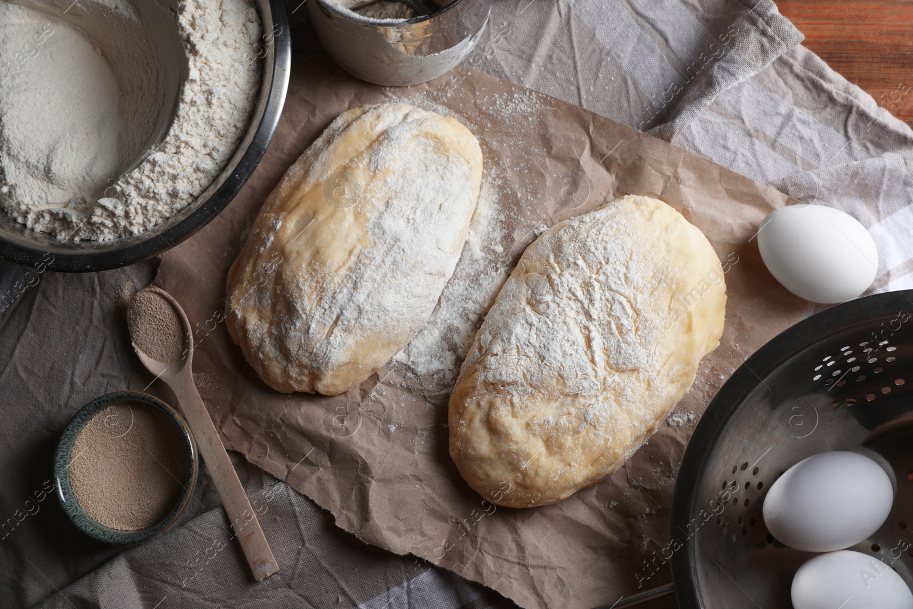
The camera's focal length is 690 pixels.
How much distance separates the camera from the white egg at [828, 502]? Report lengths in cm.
28.8
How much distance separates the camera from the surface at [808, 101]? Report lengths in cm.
36.8
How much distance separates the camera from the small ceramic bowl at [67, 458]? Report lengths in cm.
32.8
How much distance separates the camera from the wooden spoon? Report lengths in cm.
34.2
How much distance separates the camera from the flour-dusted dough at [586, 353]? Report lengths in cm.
31.6
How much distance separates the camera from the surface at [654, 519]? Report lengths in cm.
34.1
